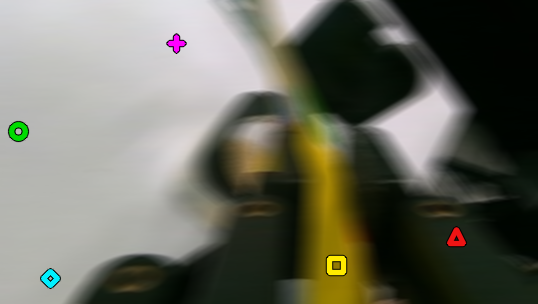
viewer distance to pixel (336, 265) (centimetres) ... 7.3
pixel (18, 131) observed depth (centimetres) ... 23.9
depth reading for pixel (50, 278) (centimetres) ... 22.5
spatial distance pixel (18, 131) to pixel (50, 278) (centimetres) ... 9.6
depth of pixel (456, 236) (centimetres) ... 6.4
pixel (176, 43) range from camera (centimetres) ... 30.7
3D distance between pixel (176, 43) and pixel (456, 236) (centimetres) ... 28.9
